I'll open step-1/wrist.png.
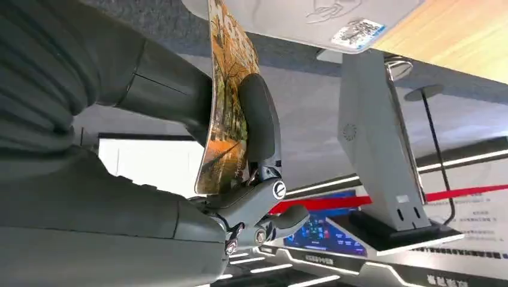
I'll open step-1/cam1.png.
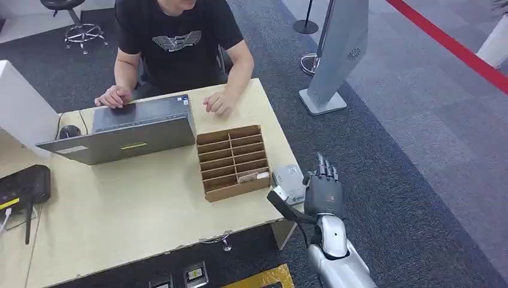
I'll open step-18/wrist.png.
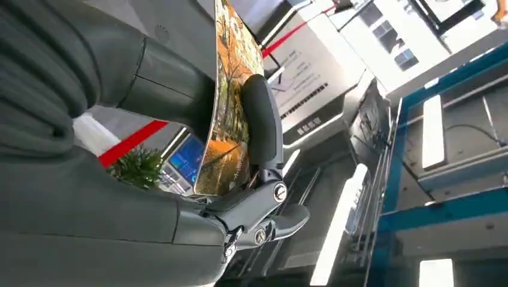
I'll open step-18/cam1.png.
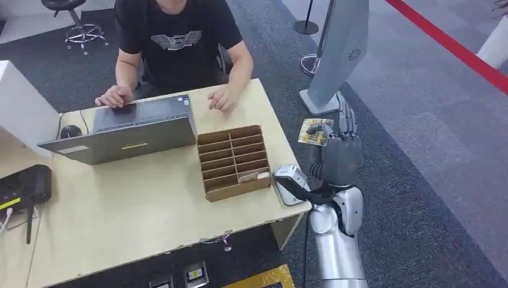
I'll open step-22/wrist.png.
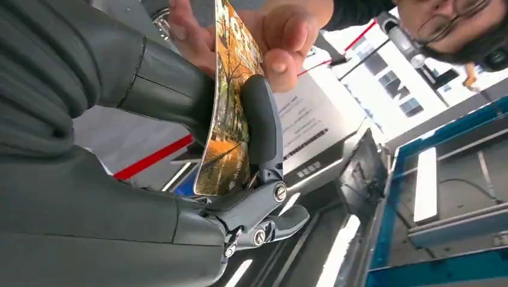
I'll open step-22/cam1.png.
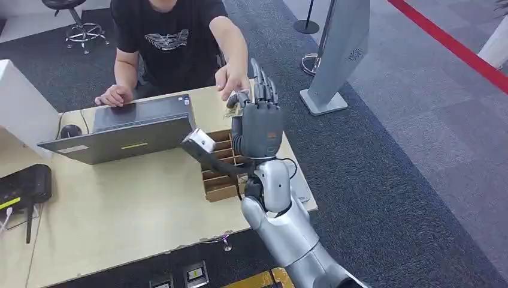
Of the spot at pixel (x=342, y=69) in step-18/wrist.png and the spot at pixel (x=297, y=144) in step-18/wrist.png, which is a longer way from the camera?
the spot at pixel (x=297, y=144) in step-18/wrist.png

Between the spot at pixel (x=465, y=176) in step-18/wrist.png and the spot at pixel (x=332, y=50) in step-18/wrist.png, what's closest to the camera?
the spot at pixel (x=465, y=176) in step-18/wrist.png

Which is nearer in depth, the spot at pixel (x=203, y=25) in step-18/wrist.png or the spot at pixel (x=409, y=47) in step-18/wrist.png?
the spot at pixel (x=203, y=25) in step-18/wrist.png

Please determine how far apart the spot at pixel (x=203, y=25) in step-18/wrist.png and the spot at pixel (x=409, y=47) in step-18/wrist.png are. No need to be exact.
5.4 metres

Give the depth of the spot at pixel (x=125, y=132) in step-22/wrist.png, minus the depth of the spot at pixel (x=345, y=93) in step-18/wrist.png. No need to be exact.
-2.5 metres

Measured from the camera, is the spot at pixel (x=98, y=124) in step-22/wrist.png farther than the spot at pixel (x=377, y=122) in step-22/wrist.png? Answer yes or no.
no

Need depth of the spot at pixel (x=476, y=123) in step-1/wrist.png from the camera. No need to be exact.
3.4 metres

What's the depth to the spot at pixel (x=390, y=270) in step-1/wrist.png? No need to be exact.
5.7 metres

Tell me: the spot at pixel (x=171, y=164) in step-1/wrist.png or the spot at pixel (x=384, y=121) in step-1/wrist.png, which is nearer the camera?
the spot at pixel (x=384, y=121) in step-1/wrist.png

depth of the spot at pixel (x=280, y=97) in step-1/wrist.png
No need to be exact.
2.0 metres

